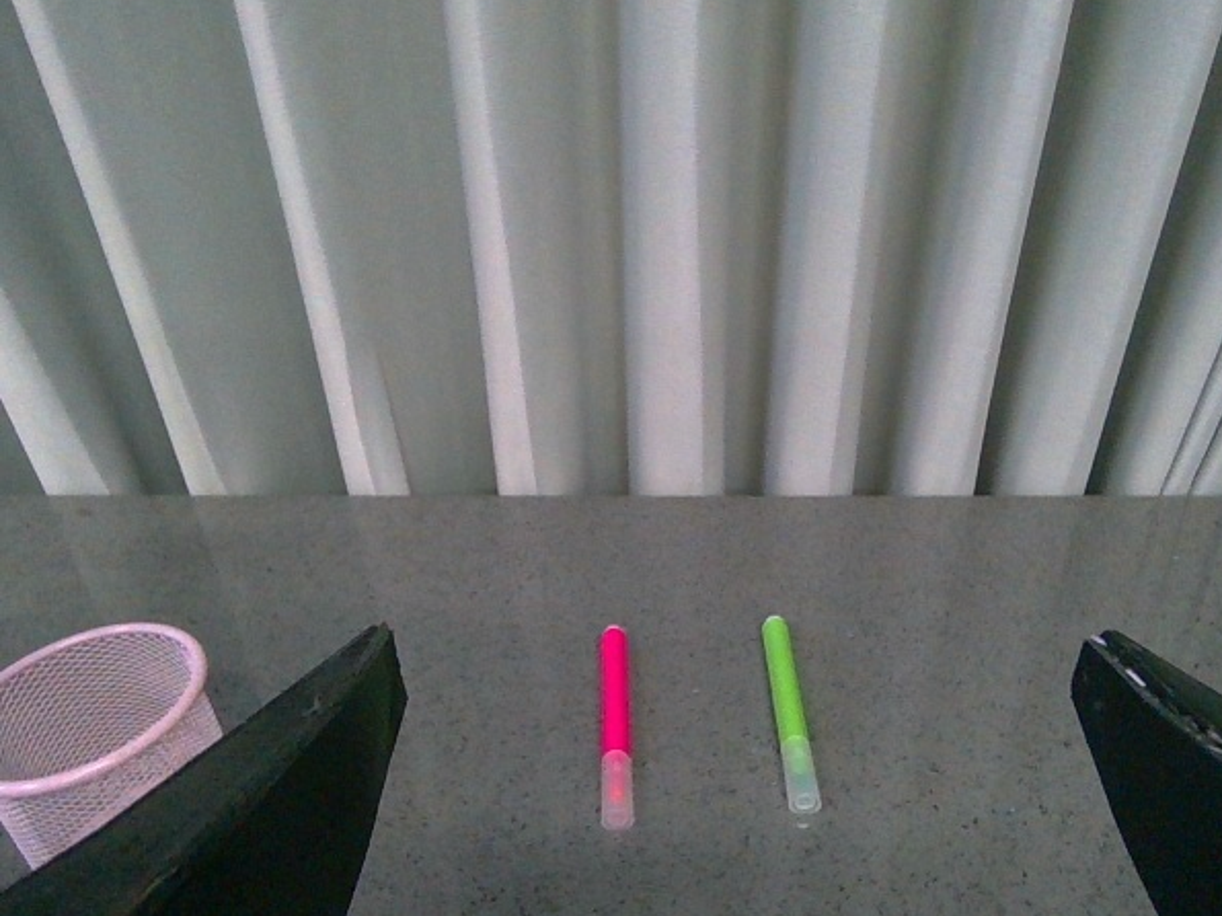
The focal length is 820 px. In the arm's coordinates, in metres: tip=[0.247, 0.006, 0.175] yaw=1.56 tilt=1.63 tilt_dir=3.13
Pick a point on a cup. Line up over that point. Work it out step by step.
Cup: pixel (103, 730)
Going straight down, the gripper lands: below the picture
Offset right in the picture: about -0.264 m
Offset up in the picture: about 0.193 m
Picture right, in the arm's axes = (cos(yaw), sin(yaw)) = (cos(1.56), sin(1.56)) = (0.011, 1.000)
Picture up, in the arm's axes = (-sin(yaw), cos(yaw)) = (-1.000, 0.011)
Move = offset right * picture right + offset up * picture up = -0.264 * (0.011, 1.000) + 0.193 * (-1.000, 0.011) = (-0.196, -0.262) m
New position = tip + move = (0.247, 0.006) + (-0.196, -0.262) = (0.051, -0.256) m
Distance to move = sqrt((-0.196)^2 + (-0.262)^2) = 0.327 m
Already lined up (within 0.02 m)? 0.327 >= 0.02, so no
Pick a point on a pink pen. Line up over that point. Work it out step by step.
Pink pen: pixel (613, 717)
Going straight down, the gripper lands: below the picture
Offset right in the picture: about -0.040 m
Offset up in the picture: about 0.249 m
Picture right, in the arm's axes = (cos(yaw), sin(yaw)) = (cos(1.56), sin(1.56)) = (0.011, 1.000)
Picture up, in the arm's axes = (-sin(yaw), cos(yaw)) = (-1.000, 0.011)
Move = offset right * picture right + offset up * picture up = -0.040 * (0.011, 1.000) + 0.249 * (-1.000, 0.011) = (-0.249, -0.037) m
New position = tip + move = (0.247, 0.006) + (-0.249, -0.037) = (-0.002, -0.031) m
Distance to move = sqrt((-0.249)^2 + (-0.037)^2) = 0.252 m
Already lined up (within 0.02 m)? 0.252 >= 0.02, so no
